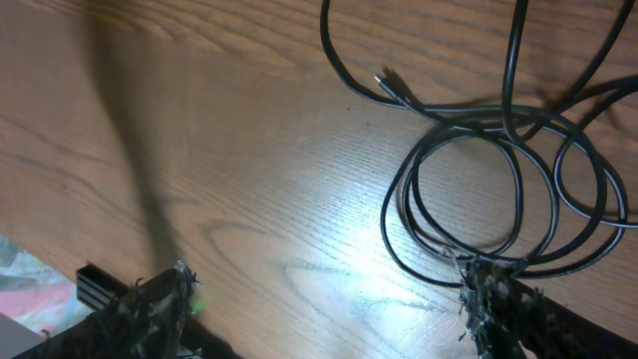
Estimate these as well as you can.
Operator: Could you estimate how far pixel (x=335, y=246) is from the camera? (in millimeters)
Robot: Depth: 336 mm.
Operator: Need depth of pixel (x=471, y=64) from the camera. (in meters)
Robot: 0.249 m, roughly.
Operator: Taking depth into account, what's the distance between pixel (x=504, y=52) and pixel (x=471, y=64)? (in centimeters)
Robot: About 2.4 cm apart.
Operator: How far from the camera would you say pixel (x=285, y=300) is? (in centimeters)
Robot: Maybe 38.1 cm.
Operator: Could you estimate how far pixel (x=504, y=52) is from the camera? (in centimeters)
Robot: I'd estimate 23.8 cm.
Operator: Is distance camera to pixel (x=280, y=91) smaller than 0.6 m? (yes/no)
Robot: yes
